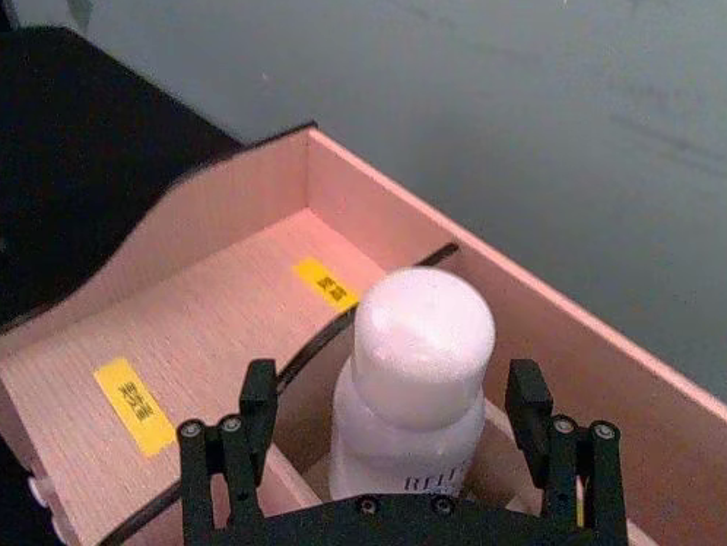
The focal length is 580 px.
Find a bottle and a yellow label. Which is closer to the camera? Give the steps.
Bottle: at (406, 432), depth ≈ 14.6 cm
Yellow label: at (127, 393), depth ≈ 23.8 cm
Depths: 14.6 < 23.8
Closer: bottle
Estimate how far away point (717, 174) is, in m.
0.27
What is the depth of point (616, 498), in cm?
12.0
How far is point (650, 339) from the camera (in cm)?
33.6
